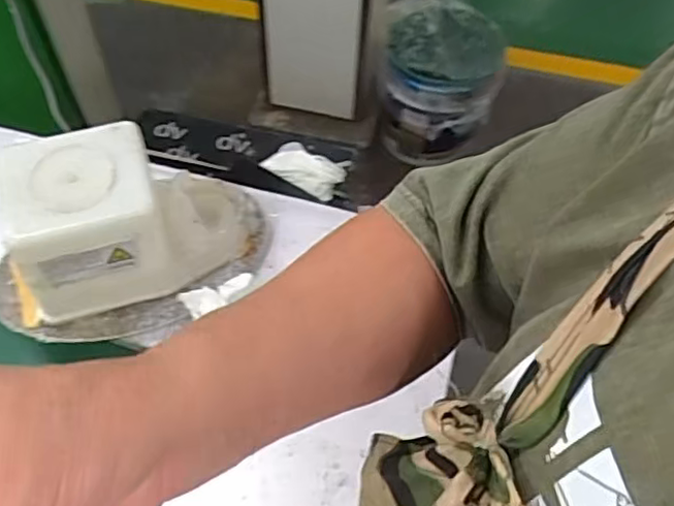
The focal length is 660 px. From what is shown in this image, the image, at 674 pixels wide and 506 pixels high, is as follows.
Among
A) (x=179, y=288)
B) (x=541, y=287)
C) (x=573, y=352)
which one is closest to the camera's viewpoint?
(x=573, y=352)

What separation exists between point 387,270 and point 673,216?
15.0 centimetres

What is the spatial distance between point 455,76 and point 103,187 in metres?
1.151

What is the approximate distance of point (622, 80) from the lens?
2.077 metres

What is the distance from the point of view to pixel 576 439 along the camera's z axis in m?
0.233

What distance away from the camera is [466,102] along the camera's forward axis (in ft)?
5.318

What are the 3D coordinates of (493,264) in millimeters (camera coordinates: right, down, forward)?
(80, 6, 353)

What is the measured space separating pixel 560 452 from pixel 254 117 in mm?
1698

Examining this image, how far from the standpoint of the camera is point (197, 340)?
10.14 inches

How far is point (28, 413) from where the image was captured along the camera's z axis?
0.201 metres

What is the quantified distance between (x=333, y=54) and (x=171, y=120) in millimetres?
767

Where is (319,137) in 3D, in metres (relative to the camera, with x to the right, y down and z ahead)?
(-0.051, -0.315, 1.789)

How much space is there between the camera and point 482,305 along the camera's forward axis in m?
0.367

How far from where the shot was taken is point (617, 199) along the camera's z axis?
259mm

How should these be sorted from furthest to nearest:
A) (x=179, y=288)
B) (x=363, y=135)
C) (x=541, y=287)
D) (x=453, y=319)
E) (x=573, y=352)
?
(x=363, y=135)
(x=179, y=288)
(x=453, y=319)
(x=541, y=287)
(x=573, y=352)

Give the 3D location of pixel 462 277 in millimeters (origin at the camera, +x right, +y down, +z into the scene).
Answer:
(65, 12, 357)

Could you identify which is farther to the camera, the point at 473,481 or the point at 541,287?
the point at 541,287

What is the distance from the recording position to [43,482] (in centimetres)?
19.2

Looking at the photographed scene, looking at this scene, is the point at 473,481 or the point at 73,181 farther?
the point at 73,181

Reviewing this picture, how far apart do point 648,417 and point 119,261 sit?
55.4cm

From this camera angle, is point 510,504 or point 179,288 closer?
point 510,504

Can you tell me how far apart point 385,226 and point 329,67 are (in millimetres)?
1461

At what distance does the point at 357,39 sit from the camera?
1.710 metres
